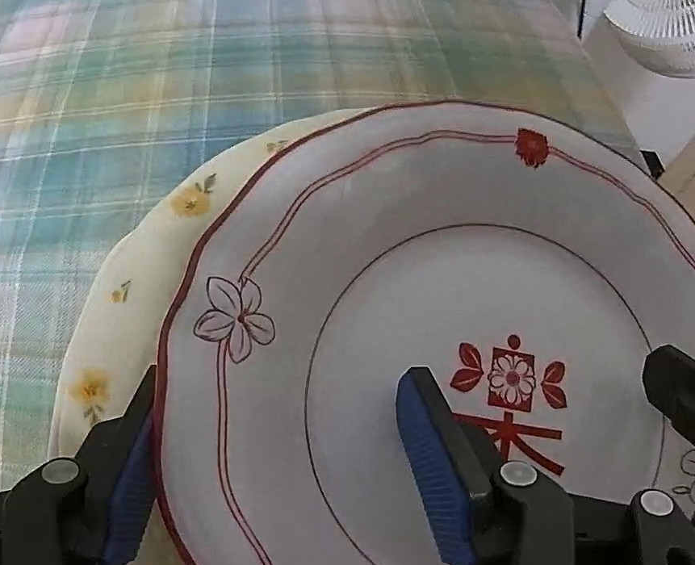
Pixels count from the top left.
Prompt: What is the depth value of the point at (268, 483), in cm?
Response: It's roughly 10.2cm from the lens.

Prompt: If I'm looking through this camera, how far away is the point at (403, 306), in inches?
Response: Its depth is about 5.5in.

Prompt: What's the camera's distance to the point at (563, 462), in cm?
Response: It's roughly 12.9cm from the lens.

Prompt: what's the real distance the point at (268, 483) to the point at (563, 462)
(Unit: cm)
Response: Best guess: 8.5cm.

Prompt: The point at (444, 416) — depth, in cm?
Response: Maybe 10.2cm.

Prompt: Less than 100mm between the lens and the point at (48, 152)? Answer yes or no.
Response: No.

